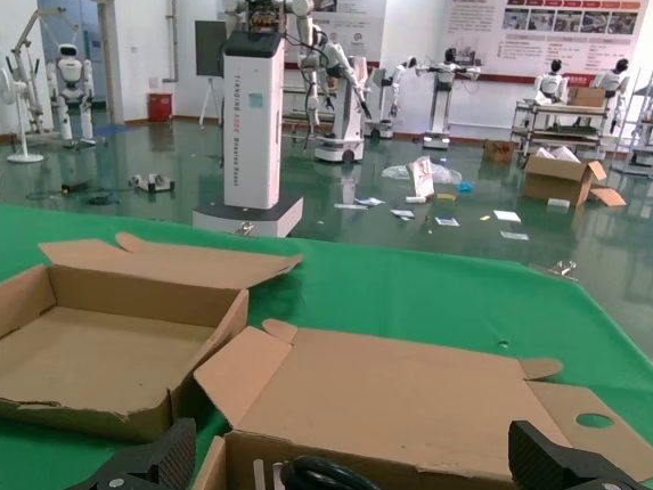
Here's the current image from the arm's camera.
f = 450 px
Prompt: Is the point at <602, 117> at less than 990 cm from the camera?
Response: yep

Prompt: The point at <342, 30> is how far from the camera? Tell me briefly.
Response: 693 cm from the camera.

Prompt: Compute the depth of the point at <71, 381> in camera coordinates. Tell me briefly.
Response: That's 40 cm.

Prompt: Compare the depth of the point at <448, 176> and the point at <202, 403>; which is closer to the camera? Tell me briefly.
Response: The point at <202, 403>, by the look of it.

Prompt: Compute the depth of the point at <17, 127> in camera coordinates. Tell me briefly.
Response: Estimated at 541 cm.

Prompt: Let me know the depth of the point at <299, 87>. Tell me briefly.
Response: About 648 cm.

